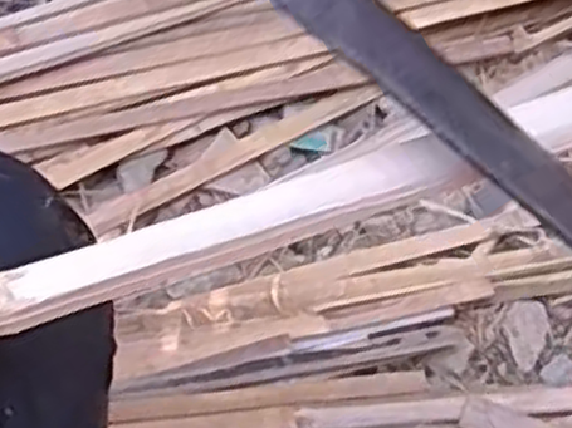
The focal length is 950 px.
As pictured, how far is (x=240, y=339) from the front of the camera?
82.0cm

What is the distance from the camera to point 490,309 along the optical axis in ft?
2.732

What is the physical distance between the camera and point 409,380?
79.7 centimetres

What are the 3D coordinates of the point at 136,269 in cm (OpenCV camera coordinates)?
(-5.3, 2.0, 35.4)

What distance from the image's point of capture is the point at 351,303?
0.831 m

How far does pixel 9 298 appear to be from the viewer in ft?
1.192

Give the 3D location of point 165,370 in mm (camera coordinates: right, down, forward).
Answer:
(-99, 131, 808)

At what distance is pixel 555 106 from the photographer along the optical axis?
0.332 m

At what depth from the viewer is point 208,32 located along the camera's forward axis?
93.2 centimetres

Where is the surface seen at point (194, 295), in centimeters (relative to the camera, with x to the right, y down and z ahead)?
(-7.8, 7.1, 84.1)

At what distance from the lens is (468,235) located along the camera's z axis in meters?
0.857

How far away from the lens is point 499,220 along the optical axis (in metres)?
0.857
